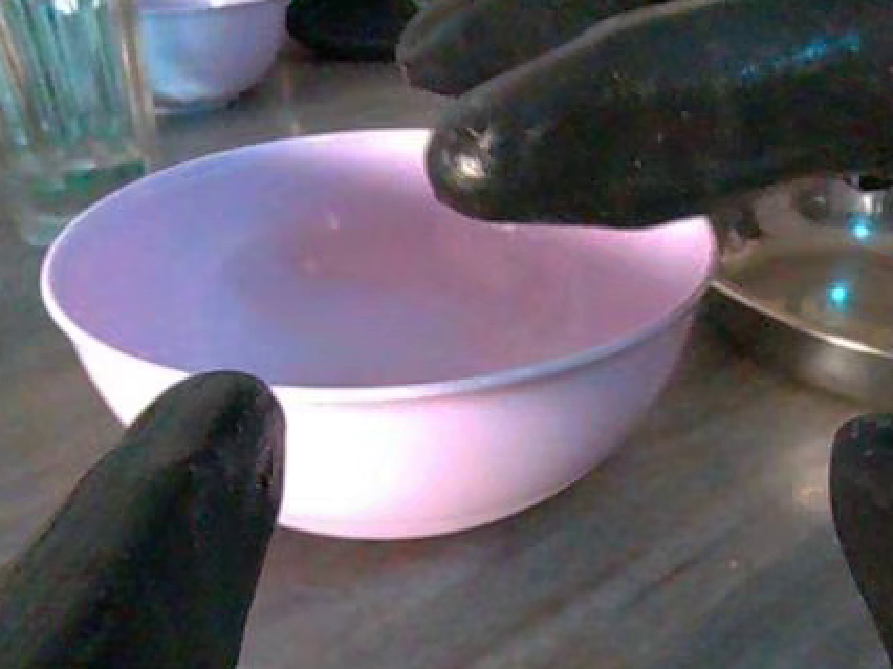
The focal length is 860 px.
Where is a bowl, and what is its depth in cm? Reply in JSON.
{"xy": [437, 391], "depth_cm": 13.5}
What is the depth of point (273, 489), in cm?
9.4
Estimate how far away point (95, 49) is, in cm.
29.6
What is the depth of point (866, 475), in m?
0.09
